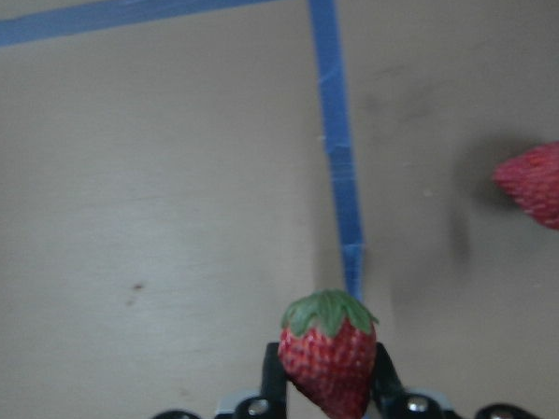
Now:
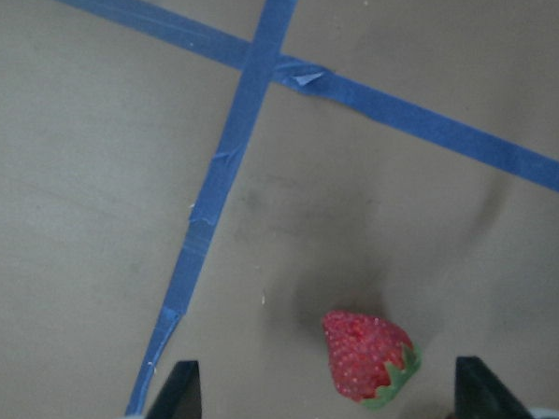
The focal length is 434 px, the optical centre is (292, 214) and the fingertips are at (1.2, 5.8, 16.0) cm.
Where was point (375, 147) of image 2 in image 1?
out of view
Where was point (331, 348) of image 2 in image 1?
[519, 193]
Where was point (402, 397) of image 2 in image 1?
out of view
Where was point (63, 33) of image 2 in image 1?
[148, 48]
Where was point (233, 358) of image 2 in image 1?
[428, 263]
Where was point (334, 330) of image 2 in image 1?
[511, 177]
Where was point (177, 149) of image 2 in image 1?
[285, 94]
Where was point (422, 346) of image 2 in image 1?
out of view
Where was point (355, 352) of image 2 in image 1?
[550, 175]
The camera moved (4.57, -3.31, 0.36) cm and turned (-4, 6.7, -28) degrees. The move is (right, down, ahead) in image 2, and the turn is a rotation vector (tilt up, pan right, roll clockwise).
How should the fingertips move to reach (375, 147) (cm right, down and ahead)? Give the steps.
In image 1: out of view, so can't triangulate
Depth by eye ≈ 15.6 cm
Right of the camera = (x - centre x) × depth / focal length = (375 - 292) × 15.6 / 434 = 3.0 cm
Down from the camera = (y - centre y) × depth / focal length = (147 - 214) × 15.6 / 434 = -2.4 cm
Offset = (right, down, depth) - fingertips = (3.0, -2.4, 15.6) - (1.2, 5.8, 16.0) = (1.8, -8.2, -0.4) cm
Between the fingers? no
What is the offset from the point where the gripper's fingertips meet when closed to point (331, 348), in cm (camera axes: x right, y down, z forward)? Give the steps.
In image 1: (519, 193)
Lens distortion: small
With the camera's turn undone = (519, 193) rotated by (4, -6.7, 28) degrees = (451, 257)
Parallax in x = 451 - 331 = 120 px
Pixels from centre = 451 - 292 = 159 px
Depth = (focal length × move right - pixels from centre × move ahead) / parallax = (434 × 4.57 - 159 × 0.36) / 120 = (1983.38 - 57.24) / 120 = 1926.14 / 120 = 16.1 cm
Right of the camera = (x - centre x) × depth / focal length = (331 - 292) × 16.1 / 434 = 1.4 cm
Down from the camera = (y - centre y) × depth / focal length = (348 - 214) × 16.1 / 434 = 5.0 cm
Offset = (right, down, depth) - fingertips = (1.4, 5.0, 16.1) - (1.2, 5.8, 16.0) = (0.2, -0.8, 0.1) cm
Between the fingers? yes
